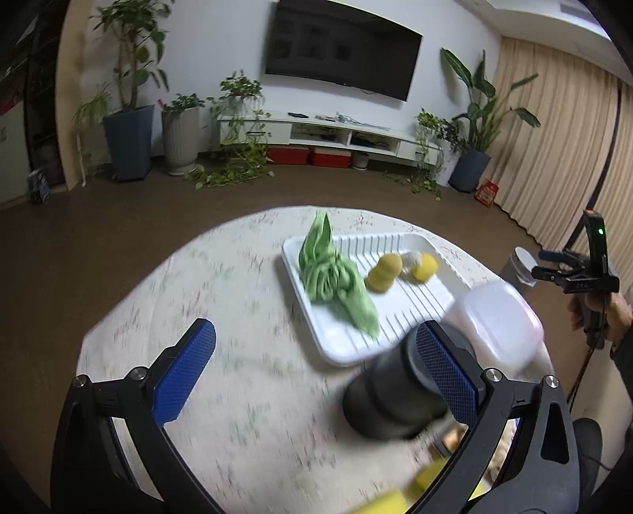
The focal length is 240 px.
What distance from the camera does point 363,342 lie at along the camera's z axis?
27.1cm

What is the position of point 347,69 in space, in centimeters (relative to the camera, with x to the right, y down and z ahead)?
(27.8, -152.5, 160.2)

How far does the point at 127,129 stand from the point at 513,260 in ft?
7.862

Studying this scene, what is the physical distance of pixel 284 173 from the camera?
175.1 centimetres

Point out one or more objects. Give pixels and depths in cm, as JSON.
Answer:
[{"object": "dark cylinder", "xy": [392, 395], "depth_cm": 14.7}, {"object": "yellow gourd-shaped sponge", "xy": [383, 274], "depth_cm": 32.2}, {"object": "translucent plastic container", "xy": [499, 324], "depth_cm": 16.1}, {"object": "crumpled green cloth", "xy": [336, 277], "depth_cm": 28.3}]

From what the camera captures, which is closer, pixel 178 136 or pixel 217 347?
pixel 217 347

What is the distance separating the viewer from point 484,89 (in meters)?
1.722

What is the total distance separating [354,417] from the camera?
0.609ft

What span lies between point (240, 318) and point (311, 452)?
0.167m

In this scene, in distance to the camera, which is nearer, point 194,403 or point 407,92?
point 194,403

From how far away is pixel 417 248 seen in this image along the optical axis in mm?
433

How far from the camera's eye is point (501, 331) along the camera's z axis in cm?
15.6

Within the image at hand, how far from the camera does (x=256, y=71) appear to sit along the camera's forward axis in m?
1.468

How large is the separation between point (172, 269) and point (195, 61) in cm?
184.0

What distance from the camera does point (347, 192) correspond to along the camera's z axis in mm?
1677

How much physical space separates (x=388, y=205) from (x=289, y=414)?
162.8 cm

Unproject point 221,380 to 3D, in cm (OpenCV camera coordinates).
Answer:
(-9.2, 12.6, 20.5)
